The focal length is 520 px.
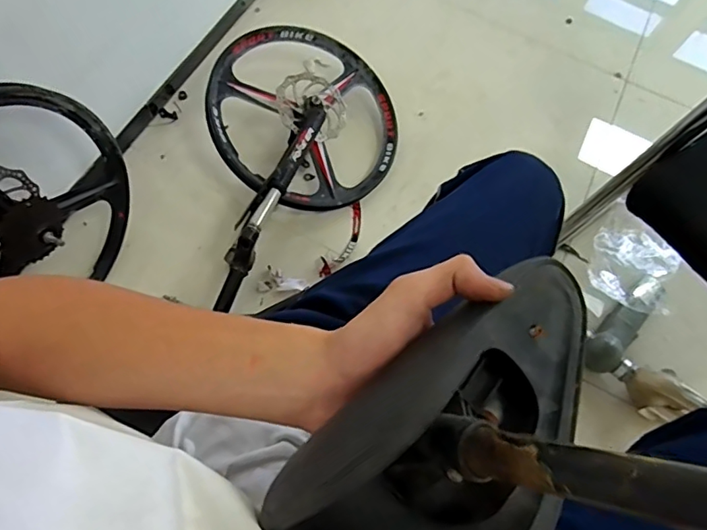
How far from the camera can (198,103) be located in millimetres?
1165

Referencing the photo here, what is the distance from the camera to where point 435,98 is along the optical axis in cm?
125.7

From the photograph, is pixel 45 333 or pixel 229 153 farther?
pixel 229 153

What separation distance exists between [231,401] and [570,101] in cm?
125.4

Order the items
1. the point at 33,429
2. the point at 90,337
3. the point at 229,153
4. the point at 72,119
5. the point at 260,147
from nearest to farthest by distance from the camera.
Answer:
the point at 33,429 → the point at 90,337 → the point at 72,119 → the point at 229,153 → the point at 260,147

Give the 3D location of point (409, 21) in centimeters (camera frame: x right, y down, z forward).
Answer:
(13.6, -59.9, 129.7)

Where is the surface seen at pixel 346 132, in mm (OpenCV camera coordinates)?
(-18, -295, 1165)

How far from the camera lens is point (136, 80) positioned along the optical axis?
987mm

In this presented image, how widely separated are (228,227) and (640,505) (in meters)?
0.96

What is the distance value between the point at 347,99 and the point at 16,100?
64.3 cm

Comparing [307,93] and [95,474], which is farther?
[307,93]

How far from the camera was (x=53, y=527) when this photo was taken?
8.60 inches

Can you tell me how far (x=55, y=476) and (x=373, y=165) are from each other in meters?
0.98

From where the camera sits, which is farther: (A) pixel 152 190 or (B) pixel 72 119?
(A) pixel 152 190

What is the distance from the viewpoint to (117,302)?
305 mm

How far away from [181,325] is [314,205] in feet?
2.50

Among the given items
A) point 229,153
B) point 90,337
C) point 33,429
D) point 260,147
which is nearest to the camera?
point 33,429

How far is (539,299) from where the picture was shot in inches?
12.02

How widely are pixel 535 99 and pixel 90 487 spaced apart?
128.3 cm

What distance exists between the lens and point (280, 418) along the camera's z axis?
0.29m

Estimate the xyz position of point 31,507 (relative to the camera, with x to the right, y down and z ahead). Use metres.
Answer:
(-0.140, 0.106, 0.218)

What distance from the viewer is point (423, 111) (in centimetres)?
124.1

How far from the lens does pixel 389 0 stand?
1.32 meters
